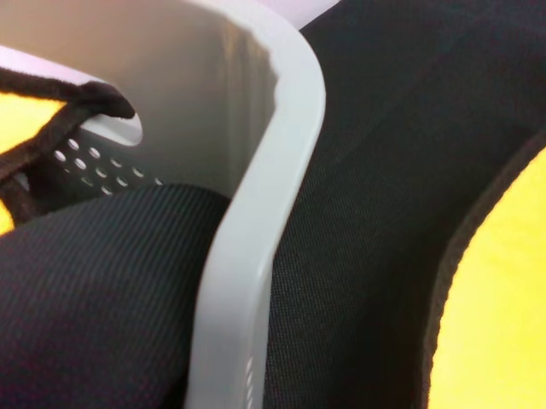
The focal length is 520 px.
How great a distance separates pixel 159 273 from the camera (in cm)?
10.0

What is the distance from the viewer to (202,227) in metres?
0.11

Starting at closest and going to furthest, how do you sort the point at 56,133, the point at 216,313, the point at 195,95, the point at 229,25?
the point at 216,313 < the point at 229,25 < the point at 195,95 < the point at 56,133

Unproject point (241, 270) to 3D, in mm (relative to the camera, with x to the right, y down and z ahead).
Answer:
(-4, 9, 76)

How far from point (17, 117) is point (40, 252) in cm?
10.5

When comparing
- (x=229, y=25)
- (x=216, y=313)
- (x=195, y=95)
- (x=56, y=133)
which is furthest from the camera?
(x=56, y=133)

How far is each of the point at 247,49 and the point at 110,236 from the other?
5.2 cm

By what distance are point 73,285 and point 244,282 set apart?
40 millimetres

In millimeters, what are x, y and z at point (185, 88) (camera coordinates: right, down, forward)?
(-23, -34, 148)

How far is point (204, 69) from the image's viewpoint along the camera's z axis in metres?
0.14

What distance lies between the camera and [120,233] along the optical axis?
0.11 metres

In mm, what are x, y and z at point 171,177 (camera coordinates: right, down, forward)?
(-34, -10, 184)

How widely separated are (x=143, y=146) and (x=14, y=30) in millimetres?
55

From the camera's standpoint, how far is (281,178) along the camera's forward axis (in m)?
0.09

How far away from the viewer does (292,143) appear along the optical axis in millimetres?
91

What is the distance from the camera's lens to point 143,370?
9.0 centimetres

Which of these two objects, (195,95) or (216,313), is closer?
(216,313)

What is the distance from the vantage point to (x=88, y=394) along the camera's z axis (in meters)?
0.09

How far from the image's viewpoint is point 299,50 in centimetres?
11.0

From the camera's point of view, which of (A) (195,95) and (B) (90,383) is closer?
(B) (90,383)

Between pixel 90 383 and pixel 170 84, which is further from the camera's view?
pixel 170 84

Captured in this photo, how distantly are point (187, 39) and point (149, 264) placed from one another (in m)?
0.06

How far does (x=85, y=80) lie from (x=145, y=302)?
0.12 meters
